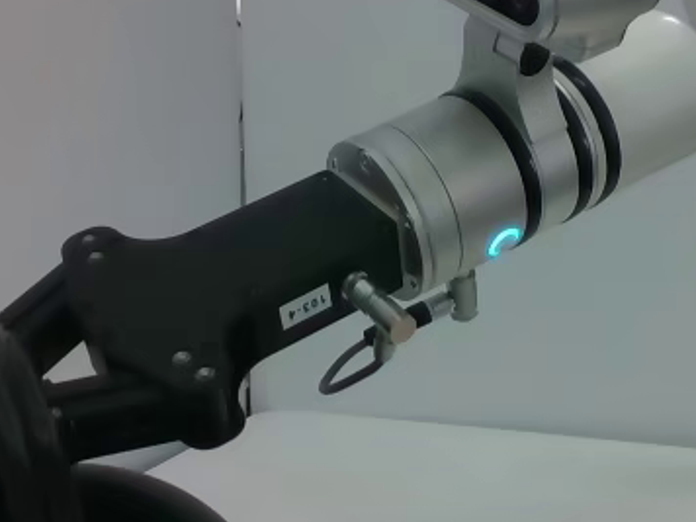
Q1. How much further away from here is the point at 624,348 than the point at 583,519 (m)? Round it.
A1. By about 0.16 metres.

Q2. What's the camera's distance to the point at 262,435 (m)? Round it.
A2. Approximately 0.88 metres.

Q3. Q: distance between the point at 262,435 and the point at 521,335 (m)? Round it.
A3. 0.20 metres or so.

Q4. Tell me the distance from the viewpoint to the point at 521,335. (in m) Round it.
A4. Close to 0.87 metres.

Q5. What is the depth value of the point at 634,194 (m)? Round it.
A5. Roughly 0.82 metres.

